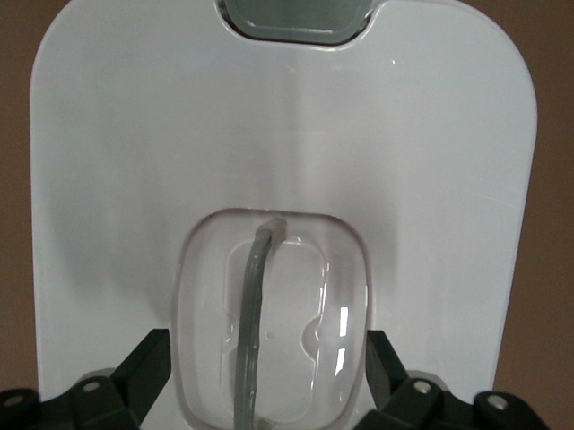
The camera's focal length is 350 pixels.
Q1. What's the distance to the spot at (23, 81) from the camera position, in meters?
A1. ~0.151 m.

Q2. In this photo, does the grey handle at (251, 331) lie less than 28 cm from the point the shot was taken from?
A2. Yes.

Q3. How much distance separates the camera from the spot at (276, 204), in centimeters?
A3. ~15.9 cm.

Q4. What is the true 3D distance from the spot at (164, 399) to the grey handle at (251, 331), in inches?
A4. ~2.3 in.

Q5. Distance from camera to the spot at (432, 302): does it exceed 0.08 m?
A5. Yes.

